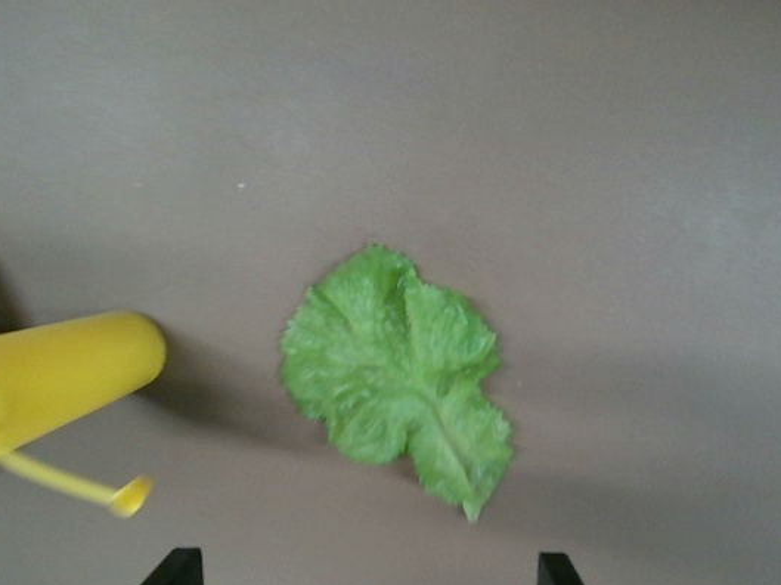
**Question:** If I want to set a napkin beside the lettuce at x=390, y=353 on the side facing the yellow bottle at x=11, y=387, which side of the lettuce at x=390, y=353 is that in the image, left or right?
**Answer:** left

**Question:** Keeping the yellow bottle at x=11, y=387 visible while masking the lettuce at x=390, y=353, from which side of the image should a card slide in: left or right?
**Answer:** right

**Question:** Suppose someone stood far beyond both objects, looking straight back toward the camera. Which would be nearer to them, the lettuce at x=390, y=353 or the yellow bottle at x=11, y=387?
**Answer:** the lettuce

